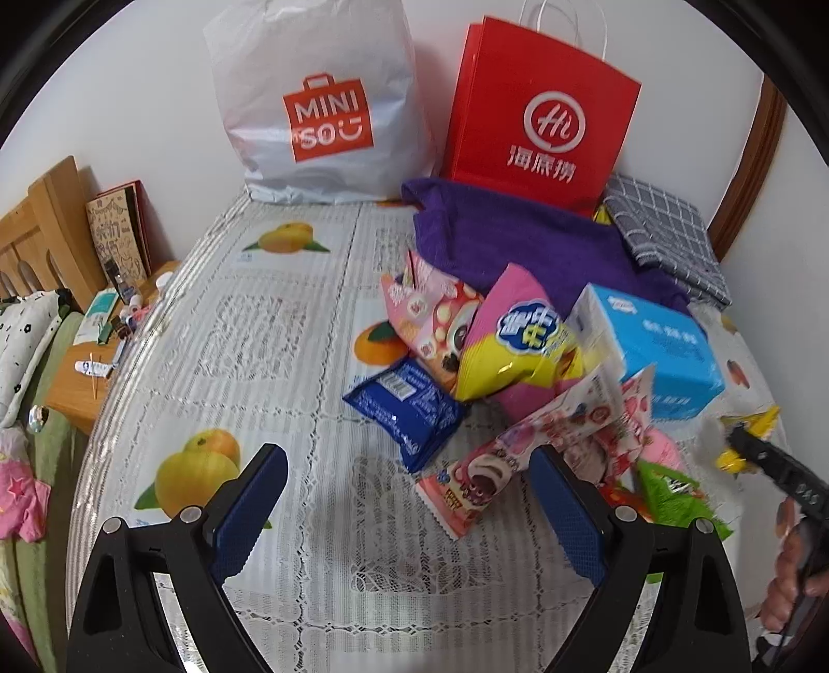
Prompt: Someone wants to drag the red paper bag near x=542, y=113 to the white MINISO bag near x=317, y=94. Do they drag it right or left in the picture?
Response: Left.

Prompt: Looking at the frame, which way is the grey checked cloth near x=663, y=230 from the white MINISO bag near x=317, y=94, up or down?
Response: Down.

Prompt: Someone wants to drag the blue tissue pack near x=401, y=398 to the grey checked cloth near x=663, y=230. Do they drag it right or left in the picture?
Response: Right.

